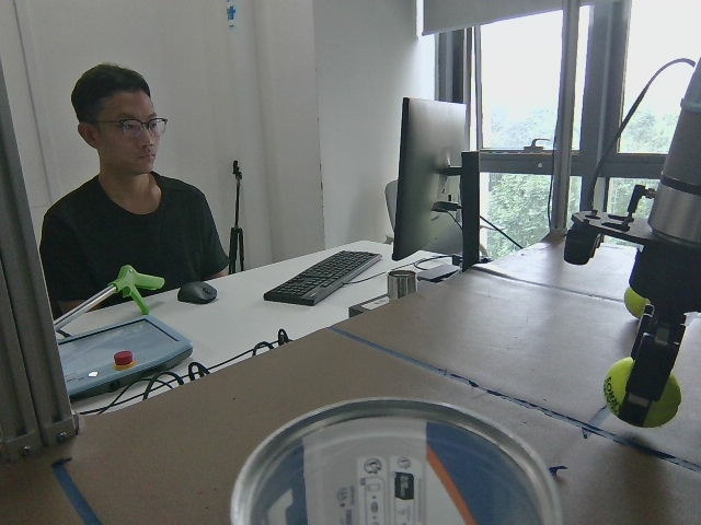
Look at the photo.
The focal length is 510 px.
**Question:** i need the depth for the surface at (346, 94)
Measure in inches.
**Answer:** 93.7 in

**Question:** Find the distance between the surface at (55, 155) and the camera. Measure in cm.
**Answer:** 216.3 cm

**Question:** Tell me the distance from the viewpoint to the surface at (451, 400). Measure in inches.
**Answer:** 22.7 in

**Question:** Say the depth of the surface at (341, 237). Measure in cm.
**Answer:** 248.4 cm

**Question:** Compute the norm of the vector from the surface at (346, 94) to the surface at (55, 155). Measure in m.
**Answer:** 1.299 m

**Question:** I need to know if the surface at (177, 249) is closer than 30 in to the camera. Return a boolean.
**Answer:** False

